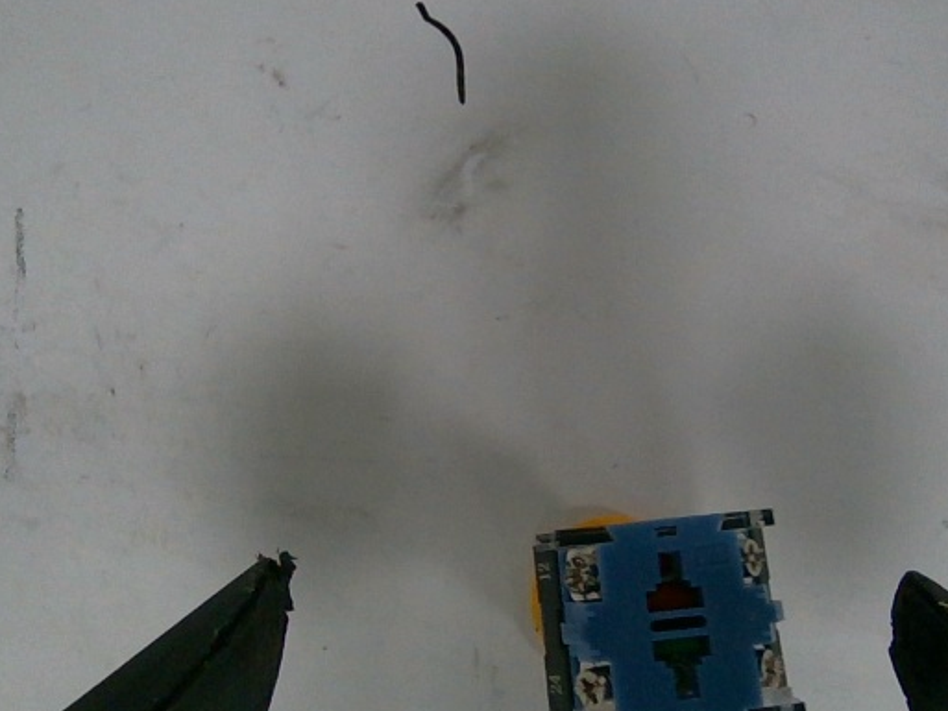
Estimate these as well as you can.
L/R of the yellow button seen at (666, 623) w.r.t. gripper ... right
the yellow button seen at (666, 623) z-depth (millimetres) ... 103
